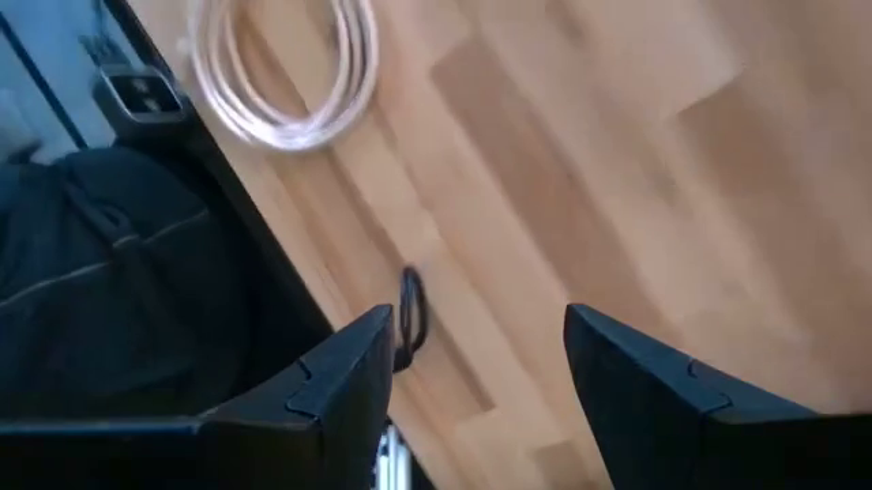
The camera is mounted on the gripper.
Query: Estimate the distance between the fingertips and the white coil at (293,68).
Result: 27.4 centimeters
